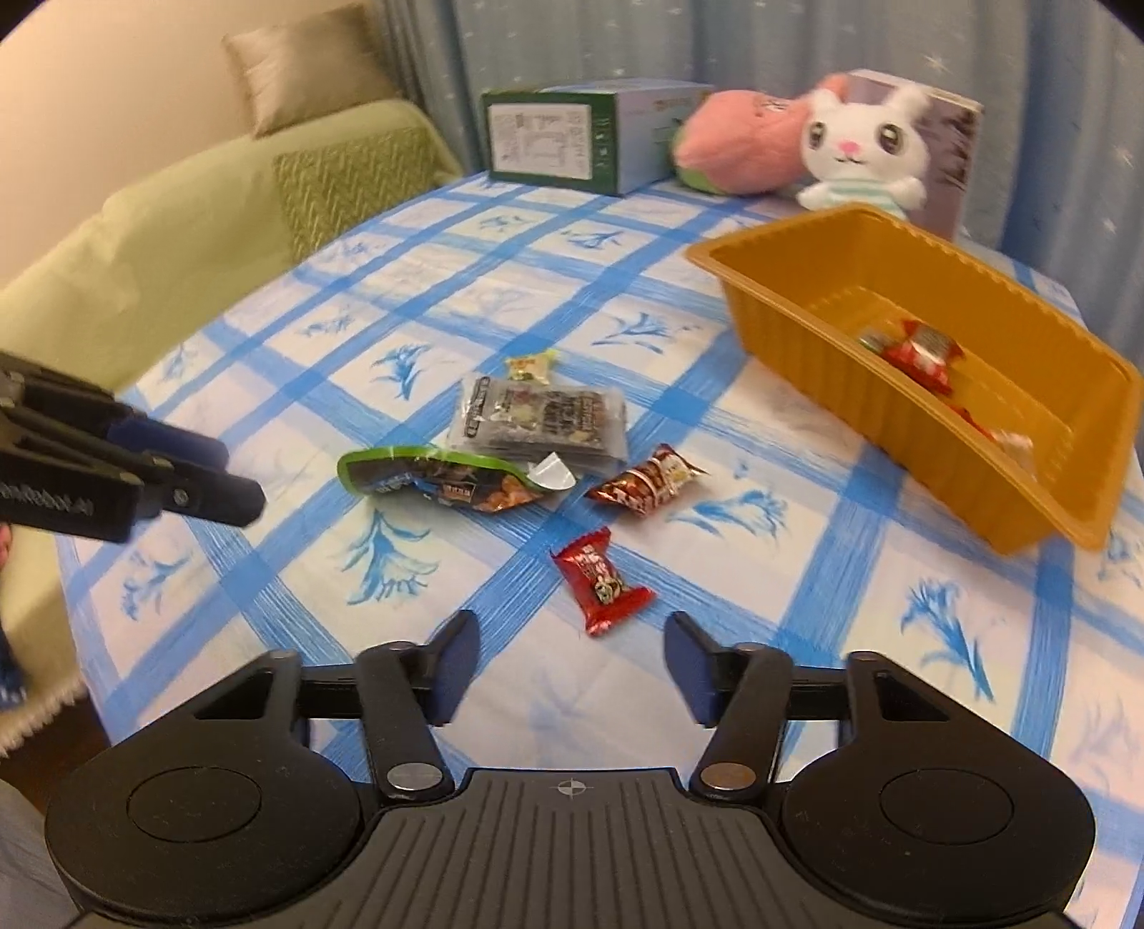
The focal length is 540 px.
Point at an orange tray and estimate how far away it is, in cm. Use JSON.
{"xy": [894, 422], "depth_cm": 23.3}
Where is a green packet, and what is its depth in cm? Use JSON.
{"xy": [443, 479], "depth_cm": 24.1}
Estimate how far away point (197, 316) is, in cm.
107.7
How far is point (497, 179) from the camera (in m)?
0.610
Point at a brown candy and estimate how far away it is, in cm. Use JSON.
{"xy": [647, 479], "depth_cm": 24.1}
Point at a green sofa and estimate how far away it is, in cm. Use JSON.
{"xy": [179, 236], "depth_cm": 92.6}
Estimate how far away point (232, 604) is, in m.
0.229
